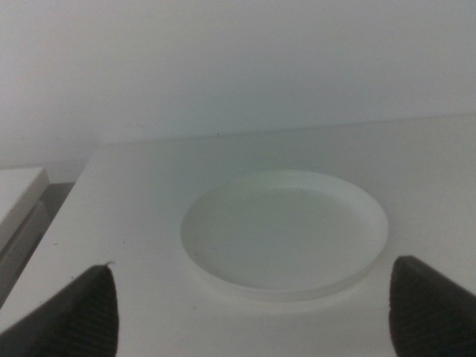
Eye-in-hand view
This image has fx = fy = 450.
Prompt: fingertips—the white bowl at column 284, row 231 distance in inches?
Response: 11.7 inches

